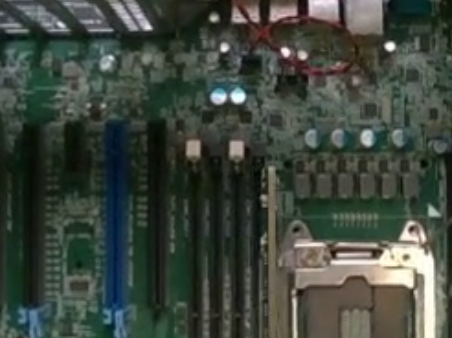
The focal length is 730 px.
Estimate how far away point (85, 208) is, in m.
0.358
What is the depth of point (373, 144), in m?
0.349
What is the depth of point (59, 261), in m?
0.358
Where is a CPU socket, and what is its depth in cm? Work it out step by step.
Location: (361, 296)
Endpoints: (293, 327), (434, 327)
Size in pixels = 434 - 293 = 141 px
Actual size ~ 6.9 cm
Distance from the camera = focal length * actual size / size in pixels = 730 * 6.9 / 141 = 35.7 cm
